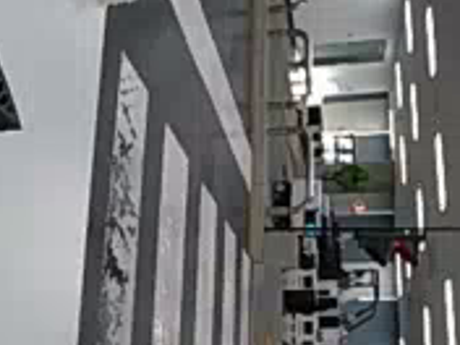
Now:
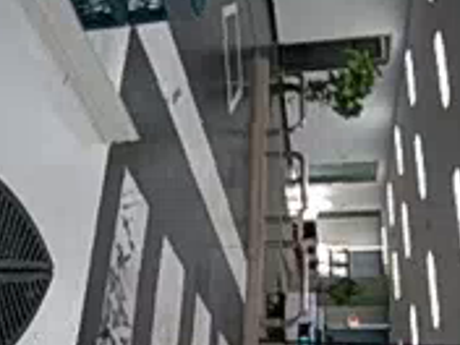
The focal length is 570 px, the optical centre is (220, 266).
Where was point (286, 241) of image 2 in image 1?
[290, 128]
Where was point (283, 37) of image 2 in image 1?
out of view
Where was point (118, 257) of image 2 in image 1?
[121, 145]
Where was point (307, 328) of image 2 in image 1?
[313, 214]
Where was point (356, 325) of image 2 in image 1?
[362, 211]
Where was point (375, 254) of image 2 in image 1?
[381, 139]
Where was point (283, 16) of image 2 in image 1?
out of view
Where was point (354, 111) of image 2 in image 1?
out of view
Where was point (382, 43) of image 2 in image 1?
out of view
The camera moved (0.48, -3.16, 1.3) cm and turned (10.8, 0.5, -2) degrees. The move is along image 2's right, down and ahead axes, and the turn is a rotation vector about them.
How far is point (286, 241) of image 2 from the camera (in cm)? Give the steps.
Same point in image 1: (290, 128)
Lens distortion: small
With the camera's turn undone = (290, 128) rotated by (-10.8, -0.5, 2) degrees = (286, 240)
Parallax in y = 240 - 241 = -1 px, too small to triangulate
Depth ≈ 756.6 cm
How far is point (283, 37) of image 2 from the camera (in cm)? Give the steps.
Same point in image 1: out of view, so can't triangulate
Depth ≈ 1091.3 cm
